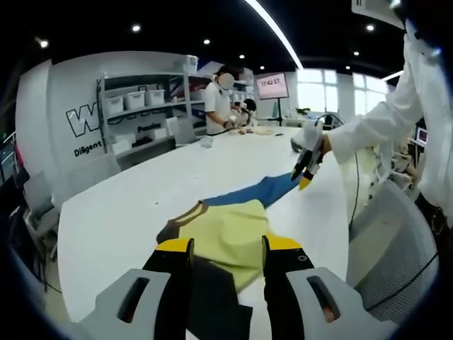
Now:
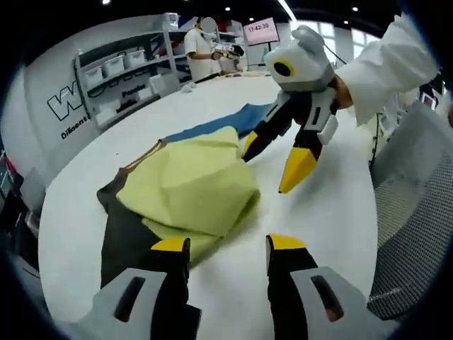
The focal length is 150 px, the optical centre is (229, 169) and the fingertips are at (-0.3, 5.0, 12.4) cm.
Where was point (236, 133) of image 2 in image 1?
[262, 205]
